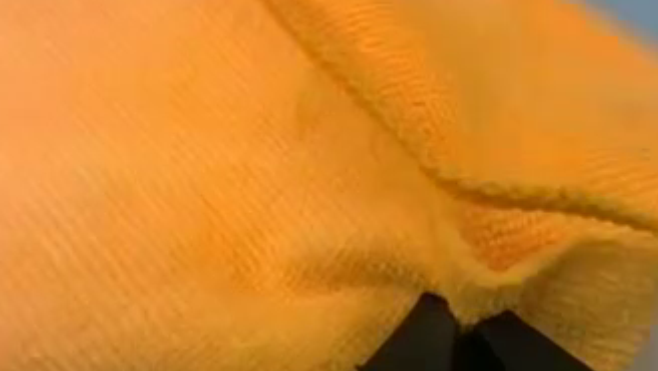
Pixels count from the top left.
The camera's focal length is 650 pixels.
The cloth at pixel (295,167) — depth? Estimated at 12.3 centimetres.
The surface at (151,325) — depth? Estimated at 10.8 centimetres.
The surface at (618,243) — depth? Estimated at 11.1 centimetres.
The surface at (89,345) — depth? Estimated at 10.9 centimetres.
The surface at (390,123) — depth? Estimated at 12.8 centimetres.
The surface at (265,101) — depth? Estimated at 13.3 centimetres.
